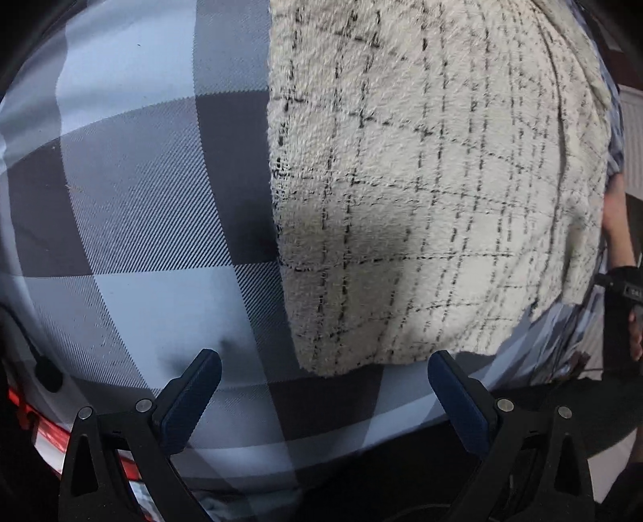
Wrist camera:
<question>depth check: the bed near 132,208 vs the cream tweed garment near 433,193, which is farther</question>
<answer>cream tweed garment</answer>
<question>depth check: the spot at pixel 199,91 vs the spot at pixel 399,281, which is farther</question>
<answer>spot at pixel 399,281</answer>
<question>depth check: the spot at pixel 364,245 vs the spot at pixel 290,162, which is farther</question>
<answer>spot at pixel 364,245</answer>
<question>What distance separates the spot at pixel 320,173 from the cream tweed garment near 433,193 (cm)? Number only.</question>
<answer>5.3</answer>
